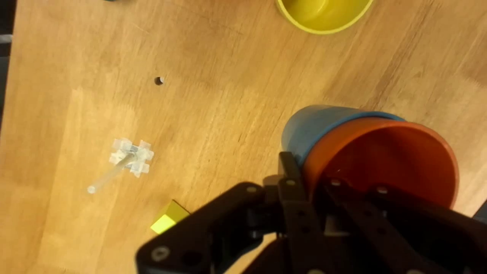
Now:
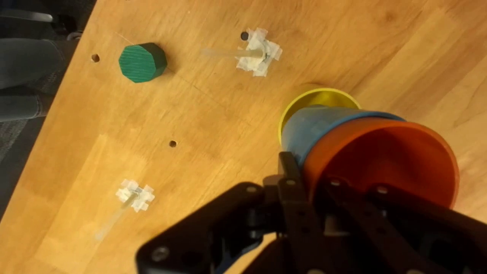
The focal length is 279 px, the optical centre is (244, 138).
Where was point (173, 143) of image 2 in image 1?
[159, 79]
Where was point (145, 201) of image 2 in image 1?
[144, 161]
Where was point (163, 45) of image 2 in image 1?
out of view
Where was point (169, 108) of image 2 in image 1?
[144, 36]
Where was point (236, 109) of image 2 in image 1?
[221, 16]
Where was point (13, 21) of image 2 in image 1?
out of view
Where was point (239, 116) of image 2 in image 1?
[227, 25]
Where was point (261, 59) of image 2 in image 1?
out of view
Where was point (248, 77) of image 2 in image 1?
out of view
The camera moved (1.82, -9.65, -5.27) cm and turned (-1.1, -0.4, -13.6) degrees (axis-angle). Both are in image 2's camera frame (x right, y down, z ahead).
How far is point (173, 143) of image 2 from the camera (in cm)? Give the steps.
In image 1: (159, 79)
Lens distortion: small
With the camera's turn undone = (159, 79) rotated by (1.1, 0.4, 13.6) degrees = (178, 55)
Disparity in y = 55 - 143 = -88 px
Pixels from centre = 55 - 138 = -83 px
Depth = (focal length * move down - pixels from centre * move ahead) / disparity = (279 * (-9.65) - (-83) * (-5.27)) / (-88) = (-2692.35 - 437.41) / (-88) = -3129.76 / (-88) = 35.6 cm
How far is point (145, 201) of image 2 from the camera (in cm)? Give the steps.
In image 1: (144, 161)
Lens distortion: small
With the camera's turn undone = (144, 161) rotated by (1.1, 0.4, 13.6) degrees = (144, 132)
Disparity in y = 132 - 201 = -69 px
Pixels from centre = 132 - 138 = -6 px
Depth = (focal length * move down - pixels from centre * move ahead) / disparity = (279 * (-9.65) - (-6) * (-5.27)) / (-69) = (-2692.35 - 31.62) / (-69) = -2723.97 / (-69) = 39.5 cm
